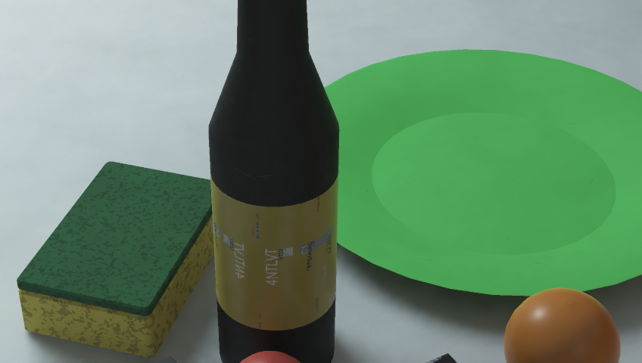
Compute the depth of the sponge at x=121, y=260 in camera coordinates. [inches] Round it. Leave out the unit.
Answer:
26
Along the viewing direction, how far away is the spot at x=366, y=189? [inches] Round it. Leave out the unit.
Answer:
30
Would the plate at x=490, y=171 be more than 61 inches from the camera in this shot?
Answer:
no
Please report the distance between the lens and the spot at x=624, y=294. [inches] Round it. Leave out the unit.
Answer:
27
